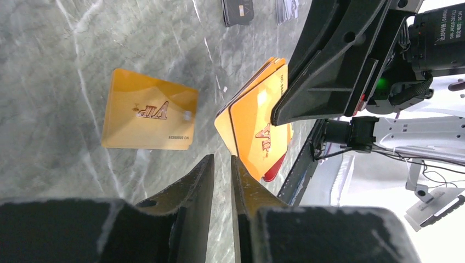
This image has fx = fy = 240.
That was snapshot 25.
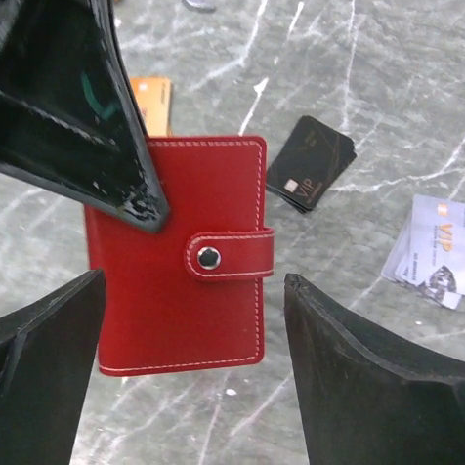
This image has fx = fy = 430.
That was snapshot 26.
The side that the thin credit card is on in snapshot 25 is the left.
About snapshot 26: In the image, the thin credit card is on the right.
